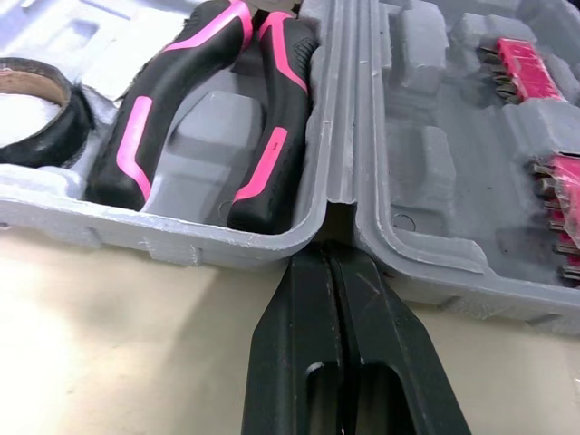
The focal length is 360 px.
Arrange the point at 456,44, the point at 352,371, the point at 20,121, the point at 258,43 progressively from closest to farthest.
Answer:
the point at 352,371, the point at 20,121, the point at 258,43, the point at 456,44

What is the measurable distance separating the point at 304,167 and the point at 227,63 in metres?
0.062

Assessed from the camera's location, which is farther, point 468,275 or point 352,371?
point 468,275

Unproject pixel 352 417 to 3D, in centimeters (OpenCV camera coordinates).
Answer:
(1.1, 3.4, 6.1)

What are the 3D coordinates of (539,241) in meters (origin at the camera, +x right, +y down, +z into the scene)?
(0.079, 0.007, 0.111)

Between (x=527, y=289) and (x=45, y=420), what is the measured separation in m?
0.114

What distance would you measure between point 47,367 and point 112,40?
0.345 ft

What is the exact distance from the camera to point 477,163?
12.7 centimetres

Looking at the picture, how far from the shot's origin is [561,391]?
95mm

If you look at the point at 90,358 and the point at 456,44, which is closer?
the point at 90,358

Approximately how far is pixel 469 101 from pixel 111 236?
0.143m

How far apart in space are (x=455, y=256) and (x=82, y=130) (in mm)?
106

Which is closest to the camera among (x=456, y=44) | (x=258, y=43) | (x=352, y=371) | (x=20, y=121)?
(x=352, y=371)

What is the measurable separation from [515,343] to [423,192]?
0.050m

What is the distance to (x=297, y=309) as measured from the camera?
0.065 meters

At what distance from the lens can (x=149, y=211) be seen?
10.3 cm

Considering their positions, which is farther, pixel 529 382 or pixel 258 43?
pixel 258 43

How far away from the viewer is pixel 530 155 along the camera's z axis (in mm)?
120

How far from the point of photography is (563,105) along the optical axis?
5.10 inches

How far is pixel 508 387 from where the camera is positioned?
0.094m

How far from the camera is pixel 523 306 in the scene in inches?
3.44

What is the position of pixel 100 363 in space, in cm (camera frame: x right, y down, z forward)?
(-4.7, 3.5, 8.7)

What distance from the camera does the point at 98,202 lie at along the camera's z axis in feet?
0.296
